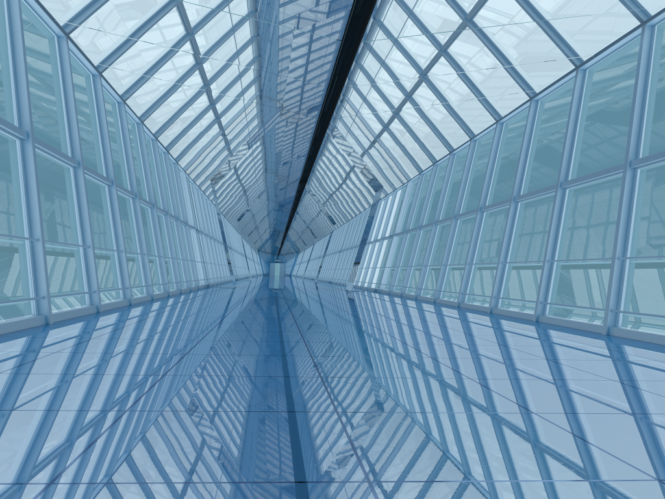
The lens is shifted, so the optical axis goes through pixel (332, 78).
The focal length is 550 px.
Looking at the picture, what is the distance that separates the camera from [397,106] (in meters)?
11.0

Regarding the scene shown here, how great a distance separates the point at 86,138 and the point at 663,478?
2986cm

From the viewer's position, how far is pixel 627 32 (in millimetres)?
8904

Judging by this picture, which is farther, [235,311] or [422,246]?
[422,246]

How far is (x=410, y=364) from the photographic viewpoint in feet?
13.9

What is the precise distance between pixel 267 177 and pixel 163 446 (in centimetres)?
1745

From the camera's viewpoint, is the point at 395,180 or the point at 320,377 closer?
the point at 320,377

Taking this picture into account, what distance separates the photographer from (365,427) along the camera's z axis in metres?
2.45

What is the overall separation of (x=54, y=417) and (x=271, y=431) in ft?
3.27

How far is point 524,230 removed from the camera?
3108 cm

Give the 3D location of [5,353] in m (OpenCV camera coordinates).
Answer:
(-2.52, 2.12, 4.23)

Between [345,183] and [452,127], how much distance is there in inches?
311

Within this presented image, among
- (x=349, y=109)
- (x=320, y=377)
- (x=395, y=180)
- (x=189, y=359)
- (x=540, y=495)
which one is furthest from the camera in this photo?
(x=395, y=180)

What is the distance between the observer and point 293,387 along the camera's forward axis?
10.7ft

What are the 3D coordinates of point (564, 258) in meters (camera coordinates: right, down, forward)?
(13.38, 10.45, 31.78)

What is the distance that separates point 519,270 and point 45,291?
1094 inches

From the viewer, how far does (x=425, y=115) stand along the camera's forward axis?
12.2 meters

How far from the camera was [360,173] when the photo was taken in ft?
62.1

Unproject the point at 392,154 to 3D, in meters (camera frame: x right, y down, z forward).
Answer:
(1.80, 2.30, 16.45)

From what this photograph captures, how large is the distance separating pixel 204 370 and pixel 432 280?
2770 cm

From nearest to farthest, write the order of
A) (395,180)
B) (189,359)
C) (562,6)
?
1. (189,359)
2. (562,6)
3. (395,180)

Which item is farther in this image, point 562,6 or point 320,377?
point 562,6

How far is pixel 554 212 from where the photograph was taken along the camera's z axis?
949 centimetres
